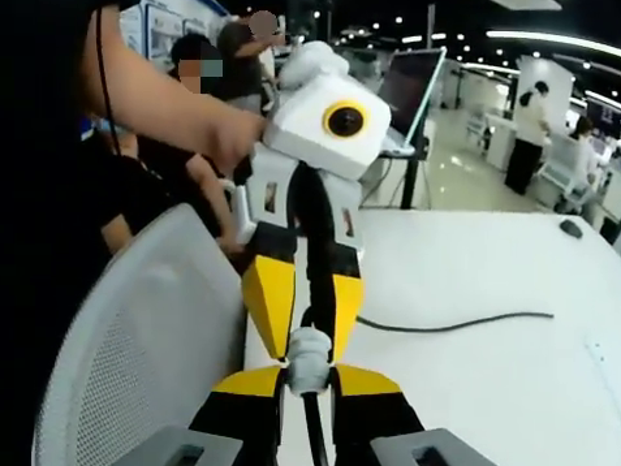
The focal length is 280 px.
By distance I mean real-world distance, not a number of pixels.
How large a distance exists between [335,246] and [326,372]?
0.079 m

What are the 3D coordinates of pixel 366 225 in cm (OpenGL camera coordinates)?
(11.8, 1.5, -57.1)

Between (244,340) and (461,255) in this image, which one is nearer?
(244,340)

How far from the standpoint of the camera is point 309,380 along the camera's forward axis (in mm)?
99

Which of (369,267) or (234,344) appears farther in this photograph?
(369,267)

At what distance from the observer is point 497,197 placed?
8.521 ft

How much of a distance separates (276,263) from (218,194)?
0.802 m

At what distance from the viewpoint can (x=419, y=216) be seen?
0.611 metres

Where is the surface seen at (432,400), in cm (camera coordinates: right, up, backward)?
(14.7, -19.6, -25.8)

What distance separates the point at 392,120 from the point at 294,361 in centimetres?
65.8

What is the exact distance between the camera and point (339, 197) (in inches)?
7.18

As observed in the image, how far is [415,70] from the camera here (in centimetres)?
52.7

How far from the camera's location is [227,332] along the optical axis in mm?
334

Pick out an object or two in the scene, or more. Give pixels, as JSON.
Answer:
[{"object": "white mesh chair", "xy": [130, 366]}, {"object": "black cable", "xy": [319, 443]}, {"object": "small white cable gland", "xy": [307, 346]}]

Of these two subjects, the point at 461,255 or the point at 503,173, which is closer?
the point at 461,255

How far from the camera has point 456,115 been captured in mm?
4540

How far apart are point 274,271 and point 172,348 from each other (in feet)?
0.647

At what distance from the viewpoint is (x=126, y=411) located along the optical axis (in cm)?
16.2
